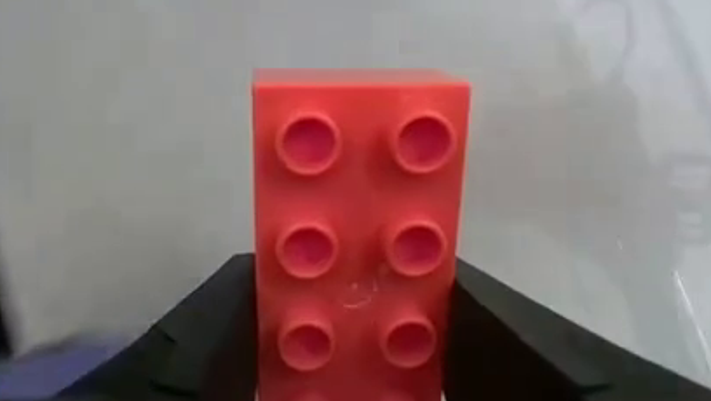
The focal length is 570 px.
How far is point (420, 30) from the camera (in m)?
0.235
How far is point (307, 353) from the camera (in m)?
0.087
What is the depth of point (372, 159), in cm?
8.2
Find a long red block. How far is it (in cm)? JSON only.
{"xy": [361, 257], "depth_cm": 8.5}
